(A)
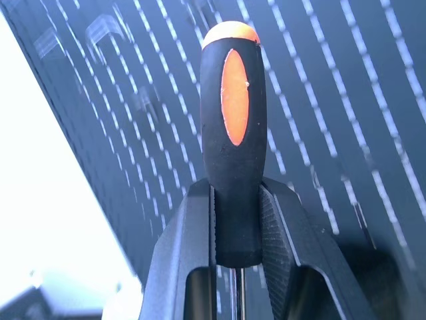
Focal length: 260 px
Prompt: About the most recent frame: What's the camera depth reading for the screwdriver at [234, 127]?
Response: ~3.2 inches

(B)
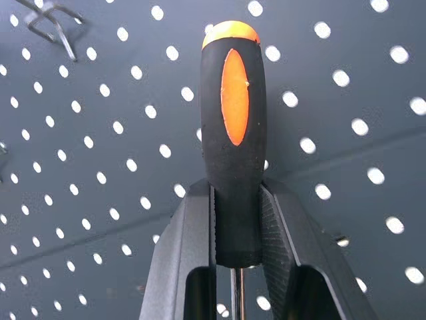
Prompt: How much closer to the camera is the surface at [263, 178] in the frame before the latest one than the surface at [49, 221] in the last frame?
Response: 3.4 inches

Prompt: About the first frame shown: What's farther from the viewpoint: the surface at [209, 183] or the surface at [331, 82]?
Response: the surface at [331, 82]

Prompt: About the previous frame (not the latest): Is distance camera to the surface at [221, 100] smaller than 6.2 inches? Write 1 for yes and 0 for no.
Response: 1

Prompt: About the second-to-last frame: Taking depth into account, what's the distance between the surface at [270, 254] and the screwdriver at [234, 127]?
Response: ~1.5 inches

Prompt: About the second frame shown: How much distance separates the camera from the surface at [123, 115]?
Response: ~6.0 inches

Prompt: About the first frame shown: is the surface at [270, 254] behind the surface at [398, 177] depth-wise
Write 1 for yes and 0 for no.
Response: 0

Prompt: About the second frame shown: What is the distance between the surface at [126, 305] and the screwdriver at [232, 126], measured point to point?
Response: ~5.5 inches

